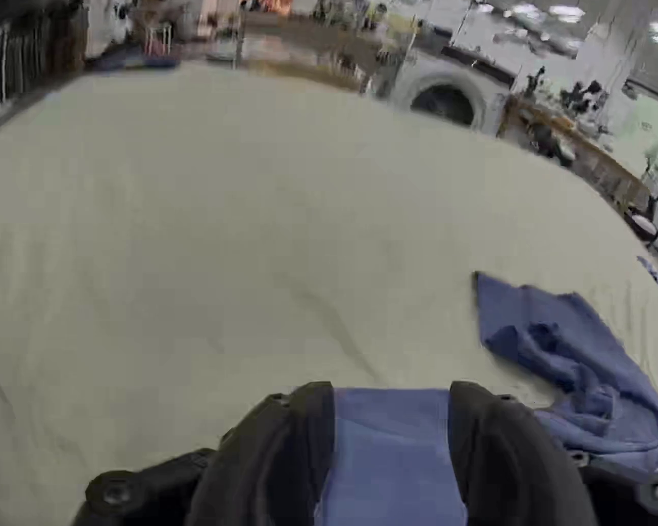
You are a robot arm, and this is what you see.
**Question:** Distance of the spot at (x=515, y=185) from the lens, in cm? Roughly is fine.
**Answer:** 59 centimetres

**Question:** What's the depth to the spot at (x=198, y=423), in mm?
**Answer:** 171 millimetres

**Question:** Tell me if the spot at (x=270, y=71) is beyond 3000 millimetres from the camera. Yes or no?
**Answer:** no

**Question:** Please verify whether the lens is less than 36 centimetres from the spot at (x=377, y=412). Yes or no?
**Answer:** yes

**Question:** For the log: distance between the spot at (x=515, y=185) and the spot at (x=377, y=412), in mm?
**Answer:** 651 millimetres

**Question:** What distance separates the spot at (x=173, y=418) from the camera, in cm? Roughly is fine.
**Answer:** 17 centimetres

